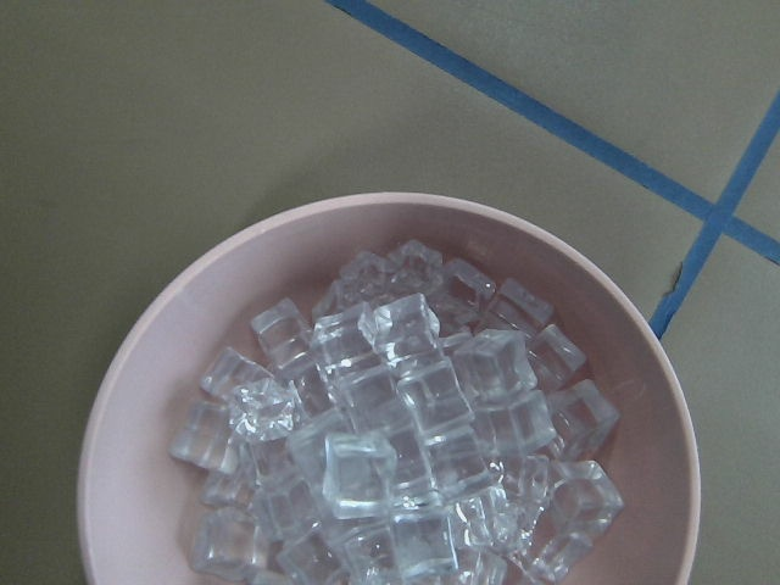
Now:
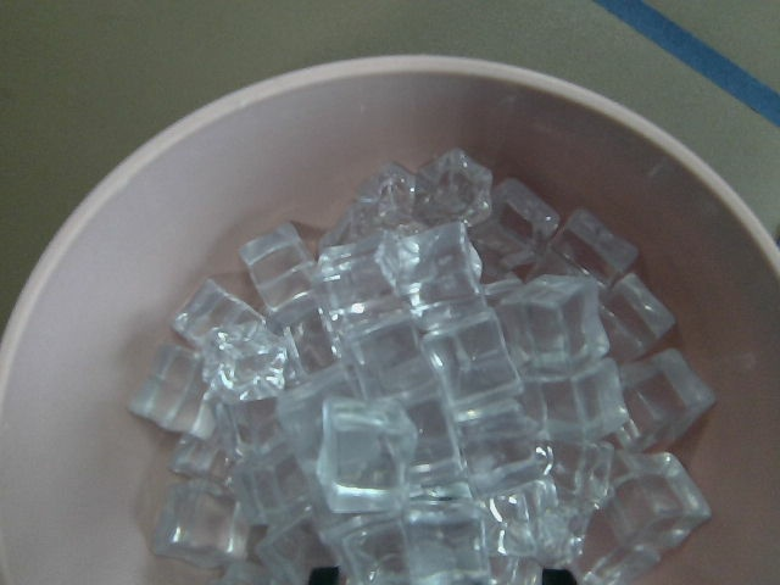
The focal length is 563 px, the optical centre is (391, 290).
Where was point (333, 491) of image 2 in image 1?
[336, 504]
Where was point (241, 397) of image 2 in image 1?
[261, 438]
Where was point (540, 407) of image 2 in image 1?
[491, 431]
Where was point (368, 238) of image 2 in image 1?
[352, 308]
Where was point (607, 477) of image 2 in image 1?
[545, 482]
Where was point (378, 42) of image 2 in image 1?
[349, 149]
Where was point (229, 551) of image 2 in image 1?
[253, 563]
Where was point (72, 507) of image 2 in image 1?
[134, 533]
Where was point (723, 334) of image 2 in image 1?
[616, 367]
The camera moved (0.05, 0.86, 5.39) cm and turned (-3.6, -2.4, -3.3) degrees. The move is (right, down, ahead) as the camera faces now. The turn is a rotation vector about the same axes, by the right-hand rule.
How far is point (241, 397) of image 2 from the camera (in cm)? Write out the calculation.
Same point in image 1: (261, 438)
Lens distortion: small
Corrected for the turn = (261, 438) rotated by (3.6, 2.4, 3.3) degrees = (280, 393)
Parallax in x = 280 - 241 = 39 px
Pixels from centre = 280 - 391 = -111 px
Depth = (focal length × move right - pixels from centre × move ahead) / parallax = (563 × 0.05 - (-111) × 5.39) / 39 = (28.15 - (-598.29)) / 39 = 626.44 / 39 = 16.1 cm
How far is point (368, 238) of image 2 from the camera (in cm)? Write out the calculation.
Same point in image 1: (352, 308)
Lens distortion: small
Corrected for the turn = (352, 308) rotated by (3.6, 2.4, 3.3) degrees = (376, 271)
Parallax in y = 271 - 238 = 33 px
Pixels from centre = 271 - 290 = -19 px
Depth = (focal length × move down - pixels from centre × move ahead) / parallax = (563 × 0.86 - (-19) × 5.39) / 33 = (484.18 - (-102.41)) / 33 = 586.59 / 33 = 17.8 cm
